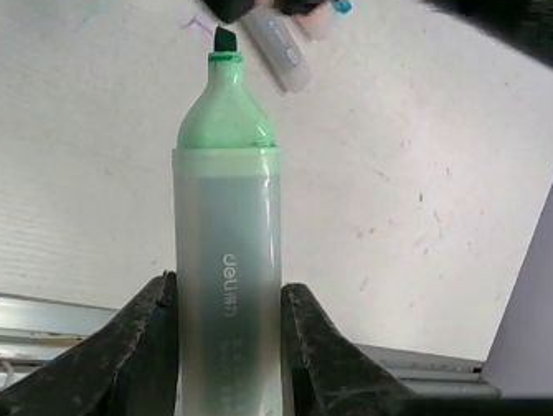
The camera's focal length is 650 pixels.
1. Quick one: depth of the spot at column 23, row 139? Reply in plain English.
Maybe 13.7 inches.
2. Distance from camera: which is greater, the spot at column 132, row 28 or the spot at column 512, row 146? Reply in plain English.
the spot at column 512, row 146
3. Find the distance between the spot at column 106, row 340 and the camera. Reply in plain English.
Looks like 4.0 inches.
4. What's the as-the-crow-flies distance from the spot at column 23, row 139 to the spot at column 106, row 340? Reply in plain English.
The distance is about 10.9 inches.
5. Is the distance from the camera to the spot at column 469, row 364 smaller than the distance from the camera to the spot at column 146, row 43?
No.
